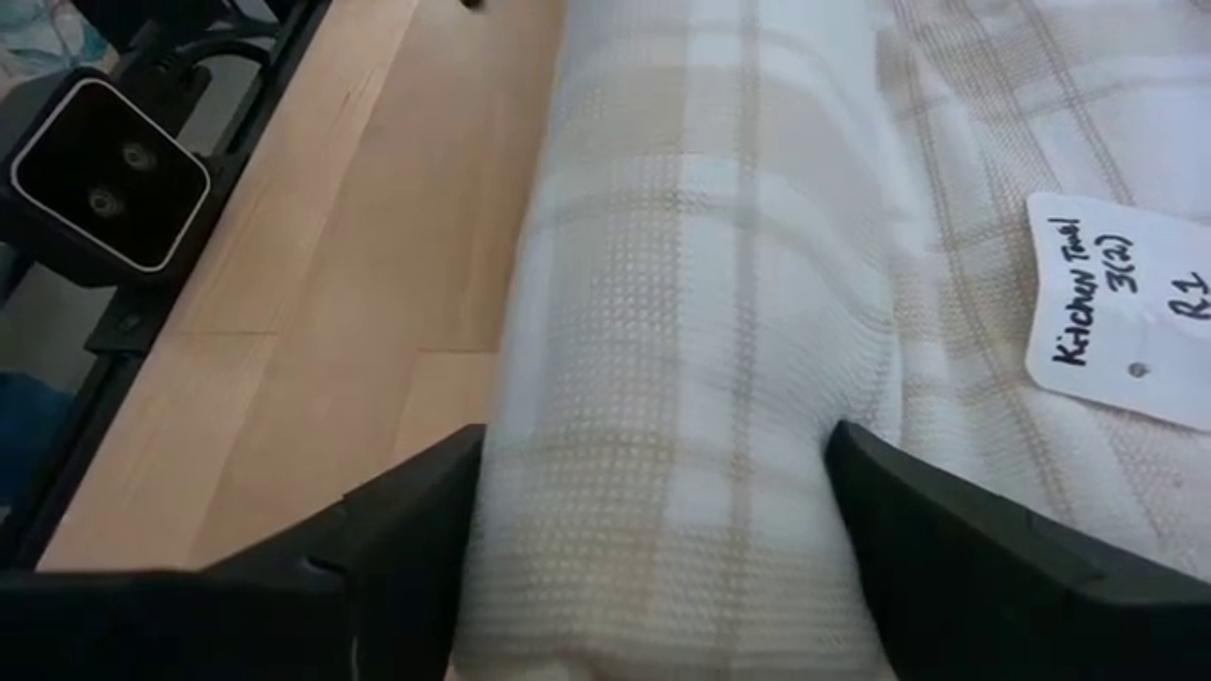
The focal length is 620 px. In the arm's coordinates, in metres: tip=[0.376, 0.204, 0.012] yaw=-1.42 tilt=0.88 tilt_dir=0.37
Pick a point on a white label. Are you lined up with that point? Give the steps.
White label: pixel (1126, 311)
Spot straight below the gripper: (664, 447)
Offset right in the image ≈ 0.092 m
Offset up in the image ≈ 0.029 m
Image right, in the arm's axes = (cos(yaw), sin(yaw)) = (cos(-1.42), sin(-1.42)) = (0.150, -0.989)
Image up, in the arm's axes = (-sin(yaw), cos(yaw)) = (0.989, 0.150)
Move = offset right · image right + offset up · image up = 0.092 · (0.150, -0.989) + 0.029 · (0.989, 0.150) = (0.042, -0.087) m
Target = tip + move = (0.376, 0.204) + (0.042, -0.087) = (0.418, 0.117) m
Length of the move = √(0.042² + (-0.087)²) = 0.097 m
Lined up (within 0.02 m)? 0.097 ≥ 0.02, so no
